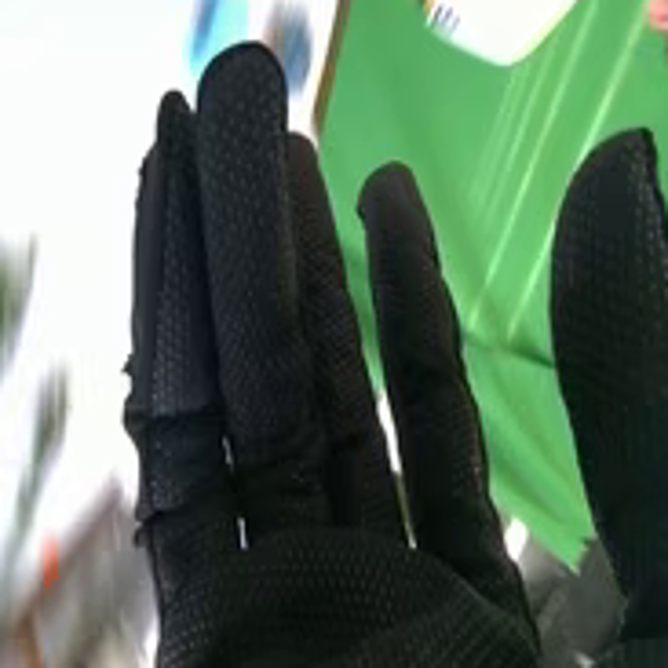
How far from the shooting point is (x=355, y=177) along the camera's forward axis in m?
1.438

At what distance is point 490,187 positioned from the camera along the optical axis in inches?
50.79

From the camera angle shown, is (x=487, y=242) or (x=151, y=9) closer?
(x=151, y=9)

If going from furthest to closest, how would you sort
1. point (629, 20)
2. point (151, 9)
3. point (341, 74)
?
point (341, 74) > point (629, 20) > point (151, 9)

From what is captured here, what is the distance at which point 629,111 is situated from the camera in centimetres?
116.3

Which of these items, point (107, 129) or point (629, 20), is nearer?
point (107, 129)

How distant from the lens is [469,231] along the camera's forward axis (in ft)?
4.360

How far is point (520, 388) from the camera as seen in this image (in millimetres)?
1381

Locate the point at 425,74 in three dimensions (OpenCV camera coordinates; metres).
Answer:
(0.283, -0.450, 1.274)

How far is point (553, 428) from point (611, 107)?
1.932ft

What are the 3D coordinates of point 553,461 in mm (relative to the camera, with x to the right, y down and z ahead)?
(752, 248, 1395)

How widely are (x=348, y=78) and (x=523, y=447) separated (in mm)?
929

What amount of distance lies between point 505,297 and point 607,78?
1.458 feet

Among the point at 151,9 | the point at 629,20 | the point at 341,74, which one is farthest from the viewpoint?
the point at 341,74

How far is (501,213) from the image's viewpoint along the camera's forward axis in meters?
1.301

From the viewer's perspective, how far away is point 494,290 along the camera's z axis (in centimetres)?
134.3

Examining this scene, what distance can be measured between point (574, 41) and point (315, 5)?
111.1 centimetres

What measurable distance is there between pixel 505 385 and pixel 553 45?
23.73 inches

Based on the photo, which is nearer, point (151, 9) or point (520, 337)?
point (151, 9)

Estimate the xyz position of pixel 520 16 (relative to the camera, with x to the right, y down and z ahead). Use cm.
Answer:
(35.6, -34.2, 78.3)

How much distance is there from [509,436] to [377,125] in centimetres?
75.1

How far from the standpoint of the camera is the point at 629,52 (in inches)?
44.46

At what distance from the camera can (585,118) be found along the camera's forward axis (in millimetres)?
1192
